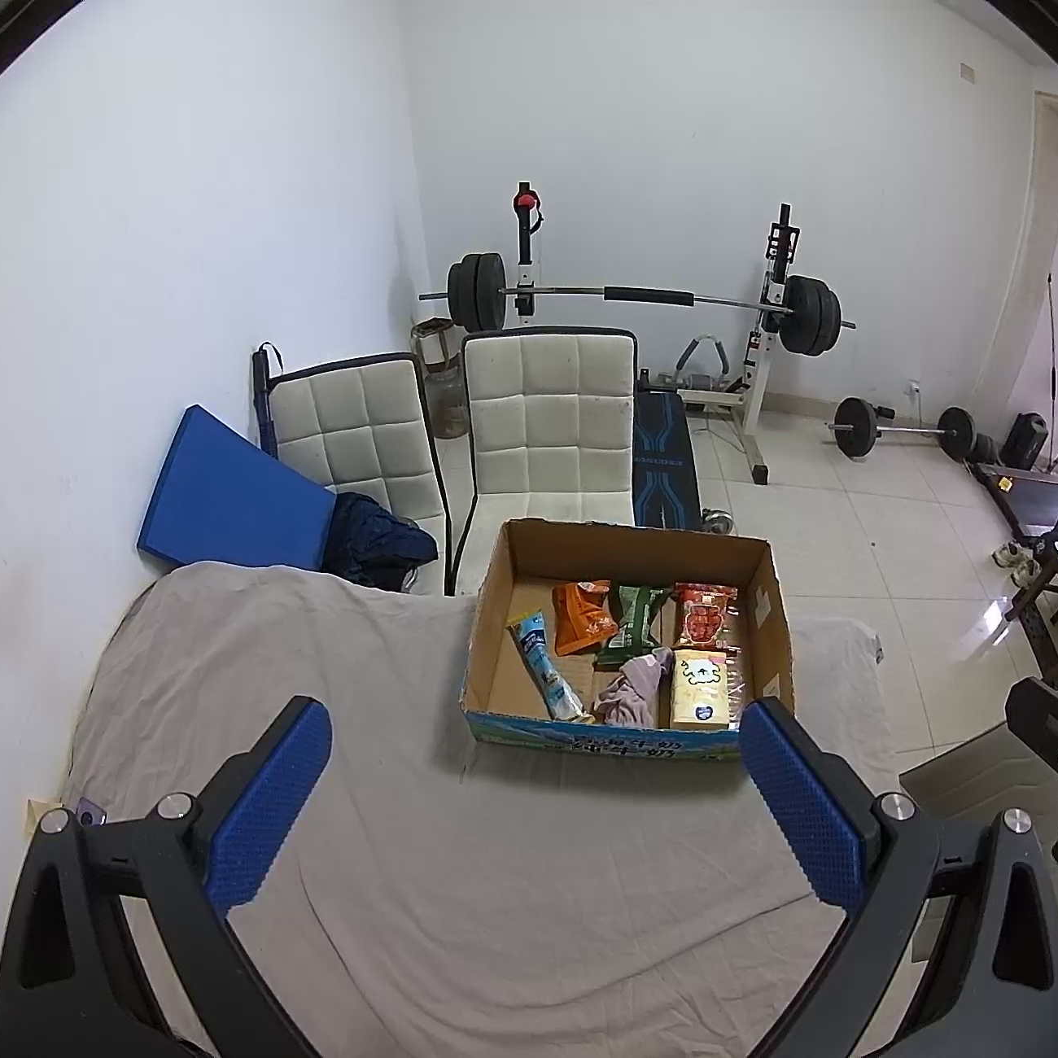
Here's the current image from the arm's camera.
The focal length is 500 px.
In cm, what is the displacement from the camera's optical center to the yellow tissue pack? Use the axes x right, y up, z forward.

18.6, -15.0, 50.5

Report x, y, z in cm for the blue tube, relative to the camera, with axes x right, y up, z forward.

1.5, -13.3, 56.4

